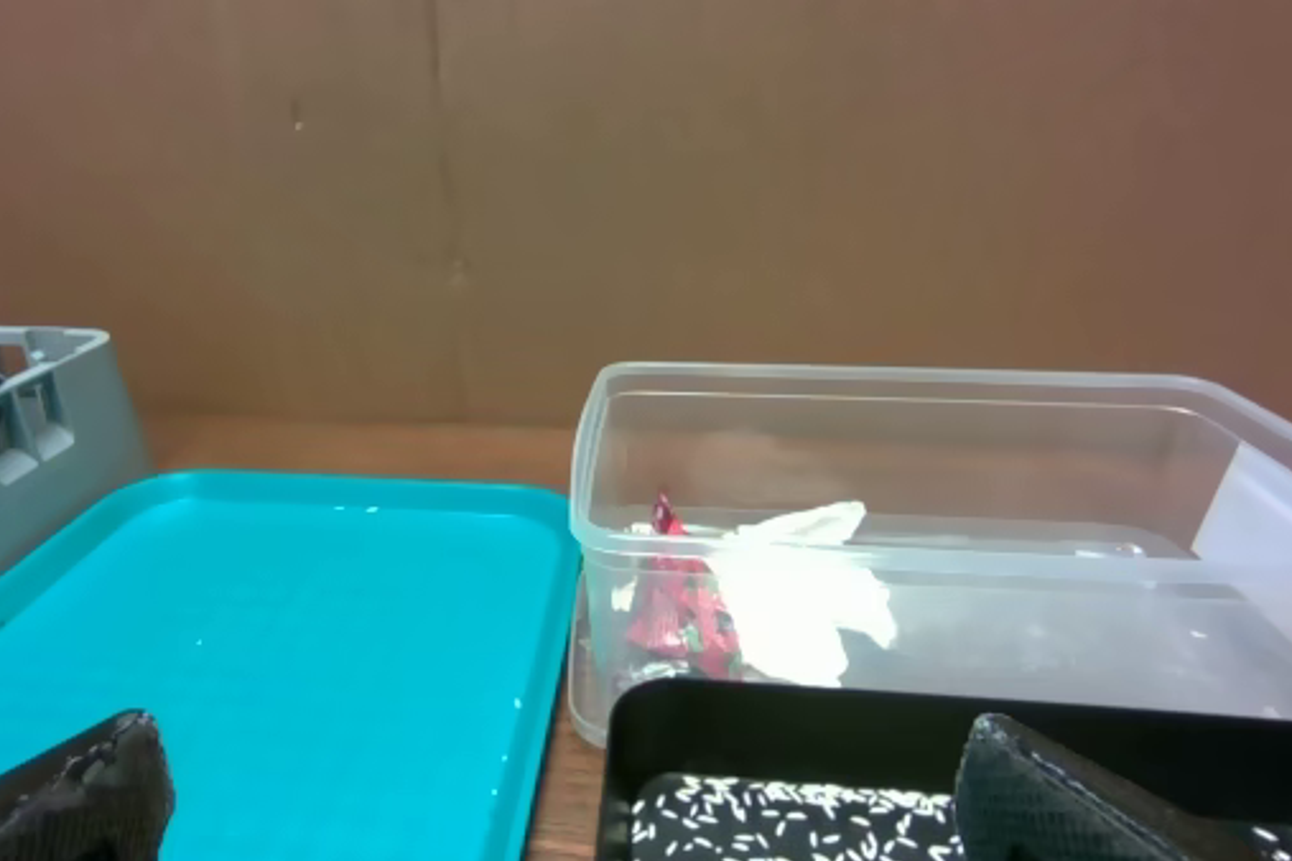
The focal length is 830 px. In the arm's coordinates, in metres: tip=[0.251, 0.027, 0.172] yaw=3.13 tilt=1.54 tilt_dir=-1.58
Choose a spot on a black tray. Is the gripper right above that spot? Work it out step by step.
Black tray: pixel (1260, 773)
Going straight down, the gripper lands: below the picture
Gap right in the picture: about 0.243 m
Gap up in the picture: about 0.144 m
Picture right, in the arm's axes = (cos(yaw), sin(yaw)) = (cos(3.13), sin(3.13)) = (-1.000, 0.012)
Picture up, in the arm's axes = (-sin(yaw), cos(yaw)) = (-0.012, -1.000)
Move = gap right * picture right + gap up * picture up = 0.243 * (-1.000, 0.012) + 0.144 * (-0.012, -1.000) = (-0.245, -0.141) m
New position = tip + move = (0.251, 0.027) + (-0.245, -0.141) = (0.006, -0.114) m
Distance to move = sqrt((-0.245)^2 + (-0.141)^2) = 0.283 m
Lined up (within 0.02 m)? 0.283 >= 0.02, so no
